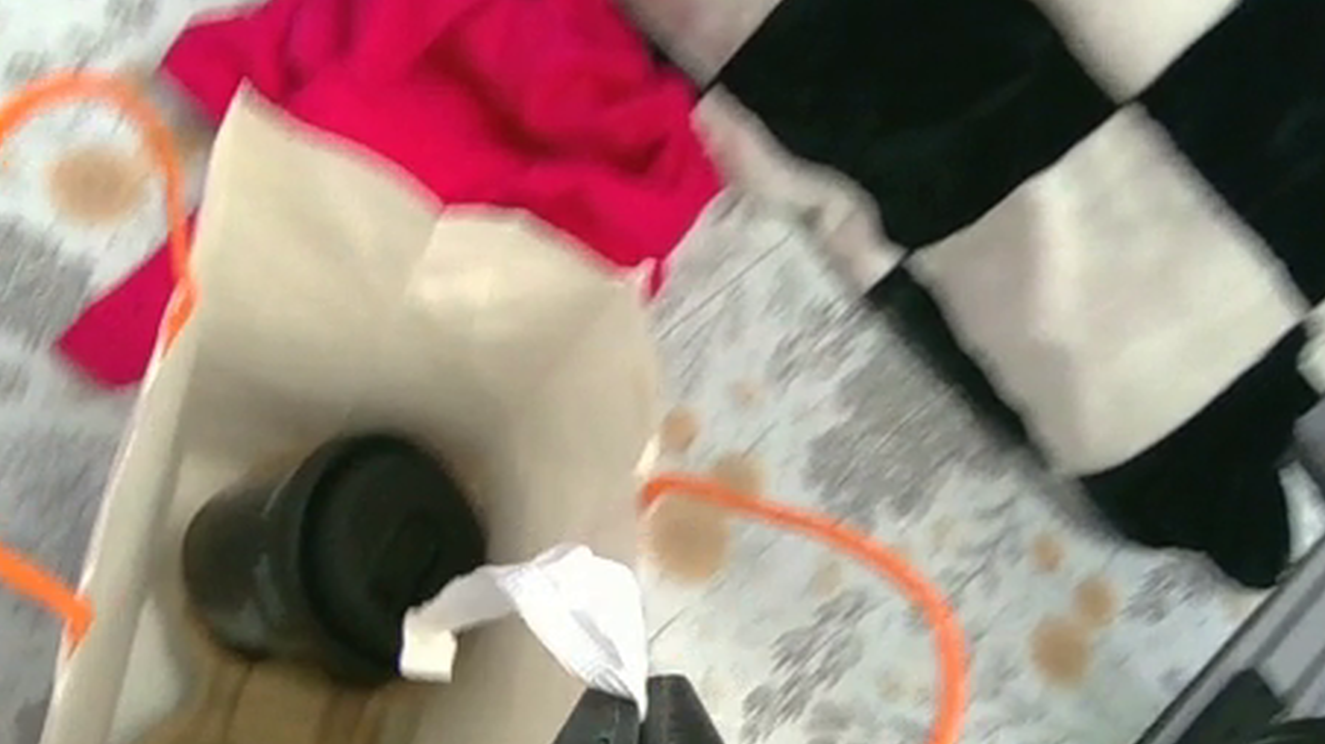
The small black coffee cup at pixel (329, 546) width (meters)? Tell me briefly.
Best guess: 0.115 m.
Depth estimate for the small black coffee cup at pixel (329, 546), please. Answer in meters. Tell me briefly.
Somewhere near 0.425 m.
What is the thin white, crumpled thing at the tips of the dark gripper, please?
It looks like a thin strip of white paper or a tag, though the blur makes it hard to be certain.
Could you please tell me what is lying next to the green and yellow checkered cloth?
The checkered cloth is actually black and off-white, and a bright pink cloth lies near it.
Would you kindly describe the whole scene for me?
A cream-coloured bag with orange cord handles lies open on a mottled grey and white surface with brown spots, and a dark, rounded container with a lid sits inside it. A bright pink cloth and a checkered cloth are spread nearby. The dark tips of a gripper are visible at the bottom edge, by a crumpled white strip.
